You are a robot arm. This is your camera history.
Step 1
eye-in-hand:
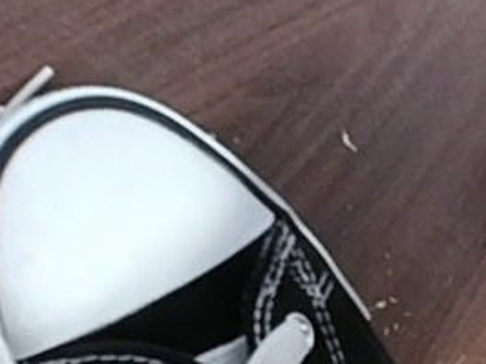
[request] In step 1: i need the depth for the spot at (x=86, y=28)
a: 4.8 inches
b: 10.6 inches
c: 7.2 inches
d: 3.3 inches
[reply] c
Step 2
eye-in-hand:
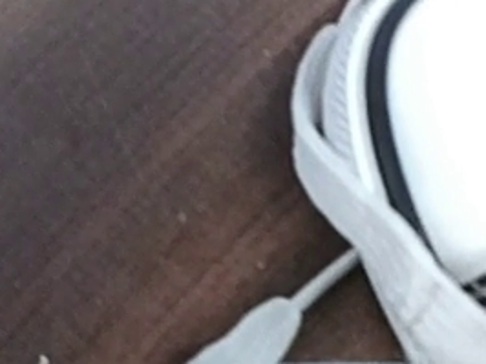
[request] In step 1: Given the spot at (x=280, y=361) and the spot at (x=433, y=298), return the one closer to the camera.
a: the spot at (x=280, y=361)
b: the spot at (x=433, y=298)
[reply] a
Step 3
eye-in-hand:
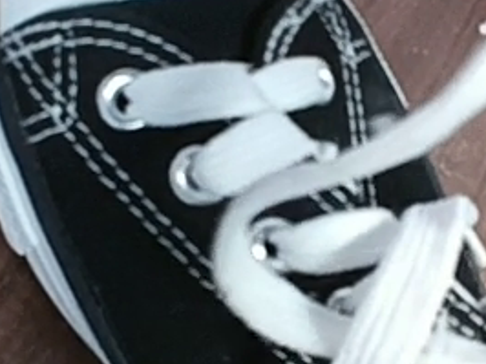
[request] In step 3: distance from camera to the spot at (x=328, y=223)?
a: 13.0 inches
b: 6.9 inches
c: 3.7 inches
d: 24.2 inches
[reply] c
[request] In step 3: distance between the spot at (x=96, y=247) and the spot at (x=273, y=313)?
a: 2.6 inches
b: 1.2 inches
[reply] b
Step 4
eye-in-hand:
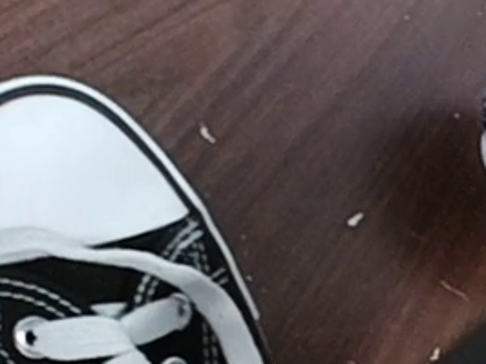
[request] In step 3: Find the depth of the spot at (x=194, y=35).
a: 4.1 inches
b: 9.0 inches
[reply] a
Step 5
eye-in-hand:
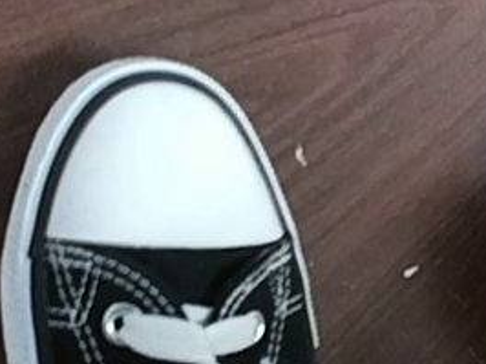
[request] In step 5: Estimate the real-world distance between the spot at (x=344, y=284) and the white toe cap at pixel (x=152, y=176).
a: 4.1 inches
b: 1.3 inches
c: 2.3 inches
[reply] a
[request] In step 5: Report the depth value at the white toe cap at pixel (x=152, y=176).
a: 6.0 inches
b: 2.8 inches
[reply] a
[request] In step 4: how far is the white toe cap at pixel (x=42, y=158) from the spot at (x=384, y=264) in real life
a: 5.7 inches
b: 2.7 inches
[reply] a
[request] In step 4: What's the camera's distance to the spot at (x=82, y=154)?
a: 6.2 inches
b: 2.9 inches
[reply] a
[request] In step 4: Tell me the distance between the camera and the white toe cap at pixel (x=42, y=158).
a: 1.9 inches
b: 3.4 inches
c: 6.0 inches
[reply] c
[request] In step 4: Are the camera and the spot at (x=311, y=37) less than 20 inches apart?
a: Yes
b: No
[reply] a
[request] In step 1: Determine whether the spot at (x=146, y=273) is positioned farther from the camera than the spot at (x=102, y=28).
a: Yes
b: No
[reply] b
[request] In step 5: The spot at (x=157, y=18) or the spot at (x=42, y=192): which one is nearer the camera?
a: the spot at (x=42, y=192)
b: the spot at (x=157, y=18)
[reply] a
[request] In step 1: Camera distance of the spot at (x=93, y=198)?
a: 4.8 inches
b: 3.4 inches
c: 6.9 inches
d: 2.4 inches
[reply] a
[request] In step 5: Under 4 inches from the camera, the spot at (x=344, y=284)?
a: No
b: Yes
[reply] a
